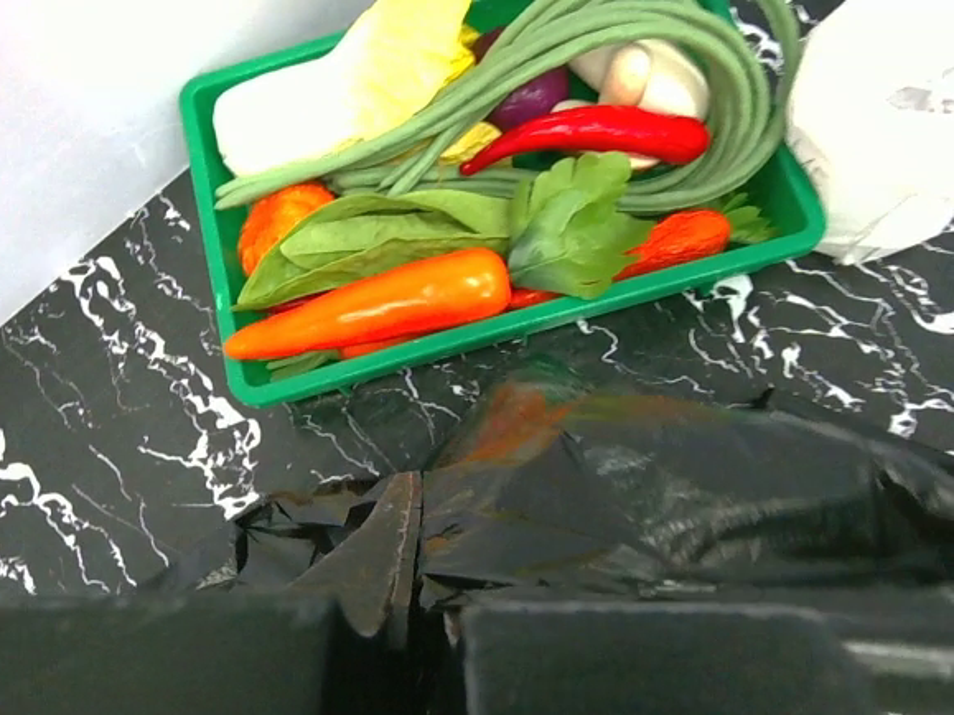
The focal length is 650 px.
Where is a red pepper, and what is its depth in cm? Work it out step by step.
Pixel: (600, 127)
Endpoints: (493, 142), (707, 131)
Size in the image = sqrt((707 - 493)**2 + (142 - 131)**2) = 214 px
Real size ~ 13.8 cm
Depth = focal length * real size / size in the image = 650 * 13.8 / 214 = 41.9 cm
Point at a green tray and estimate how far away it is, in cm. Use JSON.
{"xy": [780, 188], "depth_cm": 39.0}
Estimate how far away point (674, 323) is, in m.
0.434
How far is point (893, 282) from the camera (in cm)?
42.3
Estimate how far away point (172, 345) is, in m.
0.476
